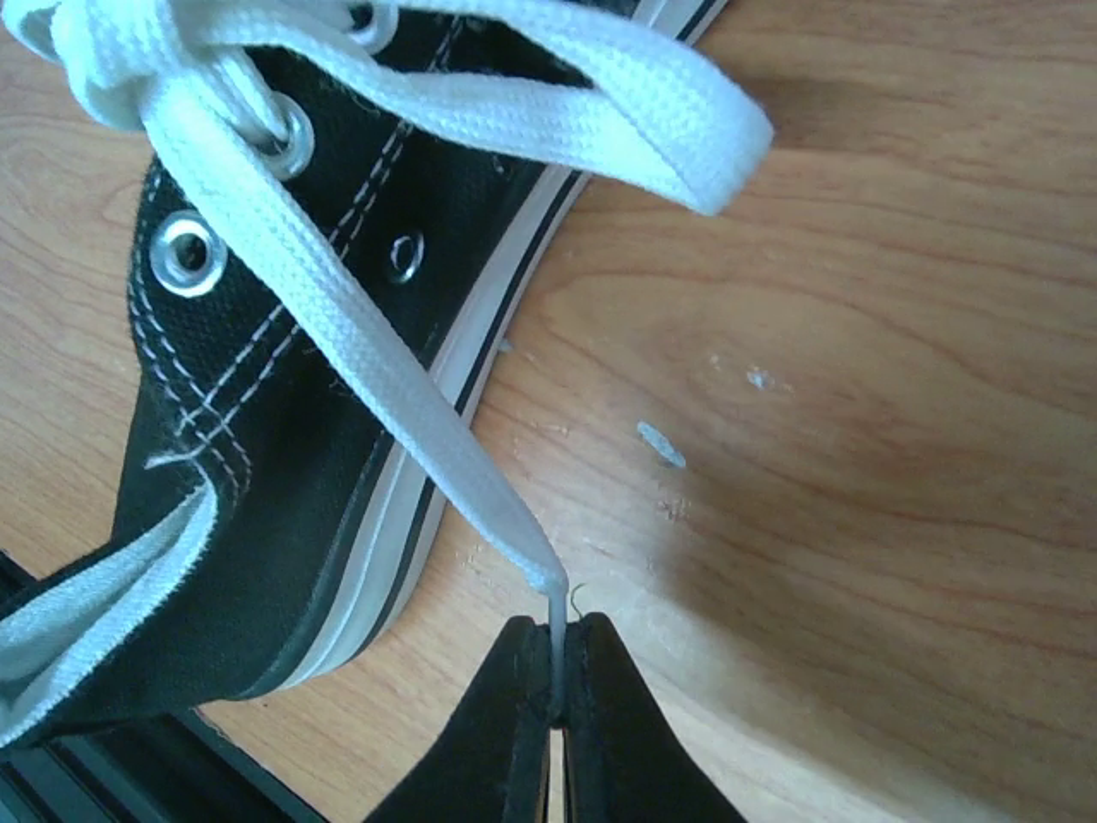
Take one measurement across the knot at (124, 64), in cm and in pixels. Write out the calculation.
True size ≈ 1.2 cm
Endpoints: (64, 64), (189, 64)
Apparent size = 189 - 64 = 125 px
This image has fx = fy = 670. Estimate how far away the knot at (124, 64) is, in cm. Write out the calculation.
Distance = focal length · true size / apparent size = 670 · 1.2 / 125 = 6.4 cm
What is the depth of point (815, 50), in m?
0.098
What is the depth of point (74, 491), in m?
0.206
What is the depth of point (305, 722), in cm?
16.4
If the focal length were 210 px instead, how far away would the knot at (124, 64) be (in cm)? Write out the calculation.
Distance = focal length · true size / apparent size = 210 · 1.2 / 125 = 2.0 cm
